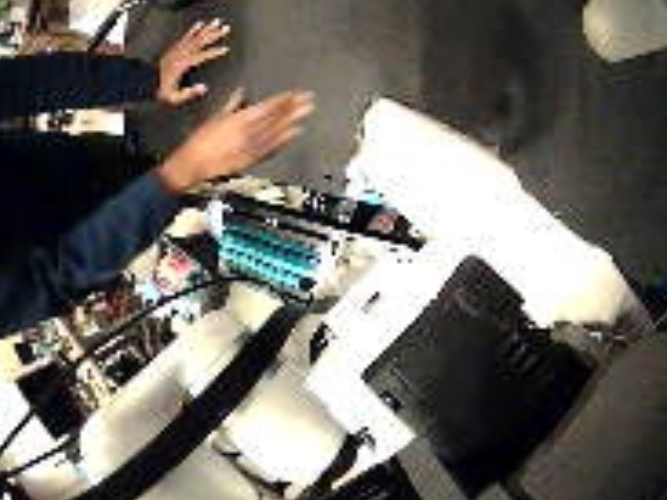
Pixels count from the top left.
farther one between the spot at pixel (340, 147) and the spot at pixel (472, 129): spot at pixel (340, 147)
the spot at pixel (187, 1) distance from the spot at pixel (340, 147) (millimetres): 387
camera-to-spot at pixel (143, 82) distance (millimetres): 337
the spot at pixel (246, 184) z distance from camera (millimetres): 1462
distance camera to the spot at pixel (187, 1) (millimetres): 318
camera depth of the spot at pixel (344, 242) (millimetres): 484
